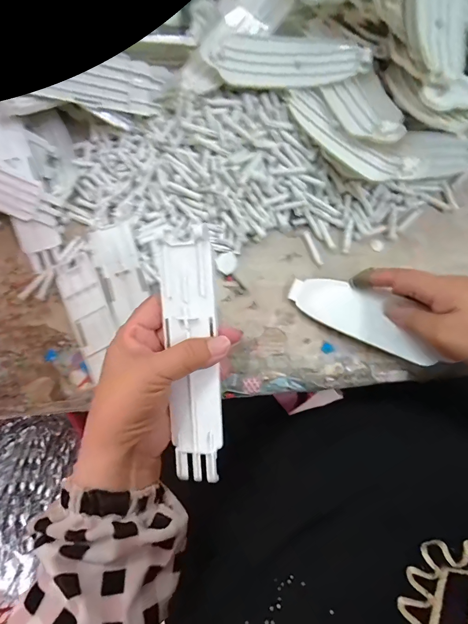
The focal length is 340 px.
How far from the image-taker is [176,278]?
240mm

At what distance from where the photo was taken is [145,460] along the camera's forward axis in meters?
0.237

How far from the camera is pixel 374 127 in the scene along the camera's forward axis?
32.0 cm

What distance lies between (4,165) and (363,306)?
15.49 inches

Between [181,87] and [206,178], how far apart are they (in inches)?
3.78

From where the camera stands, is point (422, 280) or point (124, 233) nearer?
point (422, 280)

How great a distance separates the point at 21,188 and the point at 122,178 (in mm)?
101

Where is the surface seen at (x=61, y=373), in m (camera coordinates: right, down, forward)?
(-0.168, 0.060, 0.336)

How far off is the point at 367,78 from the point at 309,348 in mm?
278

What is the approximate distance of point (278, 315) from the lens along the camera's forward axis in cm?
34.6

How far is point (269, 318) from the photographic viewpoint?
0.345 m

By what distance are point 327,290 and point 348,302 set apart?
0.023 m

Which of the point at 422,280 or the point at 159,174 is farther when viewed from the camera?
the point at 159,174

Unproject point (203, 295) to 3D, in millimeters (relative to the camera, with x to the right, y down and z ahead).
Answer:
(-21, -12, 240)

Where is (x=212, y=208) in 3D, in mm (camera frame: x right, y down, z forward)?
(-23, -110, 366)

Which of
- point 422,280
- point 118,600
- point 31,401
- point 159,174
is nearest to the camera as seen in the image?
point 118,600

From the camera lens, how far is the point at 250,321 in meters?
0.344

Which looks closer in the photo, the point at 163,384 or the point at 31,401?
the point at 163,384

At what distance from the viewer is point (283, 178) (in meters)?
0.366

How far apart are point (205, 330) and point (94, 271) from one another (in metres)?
0.176

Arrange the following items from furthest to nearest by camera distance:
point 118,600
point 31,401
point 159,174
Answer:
1. point 159,174
2. point 31,401
3. point 118,600

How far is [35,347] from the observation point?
1.133 feet

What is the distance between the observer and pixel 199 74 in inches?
14.04
